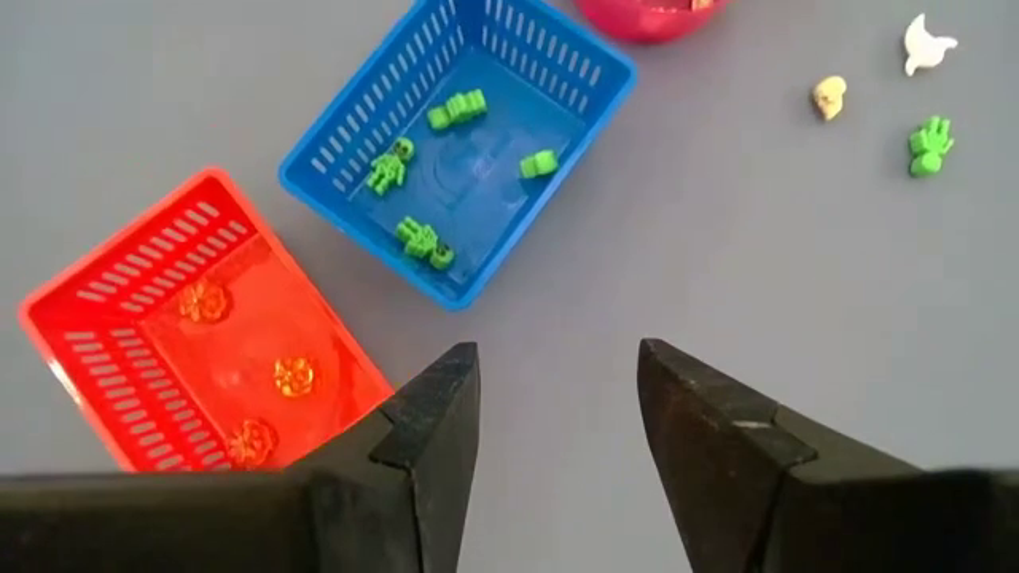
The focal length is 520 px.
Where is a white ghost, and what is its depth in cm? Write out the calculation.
Pixel: (925, 46)
Endpoints: (906, 32), (939, 65)
Size in the image = sqrt((939 - 906)**2 + (65 - 32)**2) = 47 px
Actual size ~ 2.8 cm
Distance = focal length * actual size / size in the image = 520 * 2.8 / 47 = 31.0 cm
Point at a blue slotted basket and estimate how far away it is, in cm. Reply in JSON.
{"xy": [503, 46], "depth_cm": 29.7}
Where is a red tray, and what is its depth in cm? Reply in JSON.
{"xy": [164, 373], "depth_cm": 28.1}
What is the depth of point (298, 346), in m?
0.29
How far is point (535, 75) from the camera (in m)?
0.30
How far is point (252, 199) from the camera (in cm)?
30.2
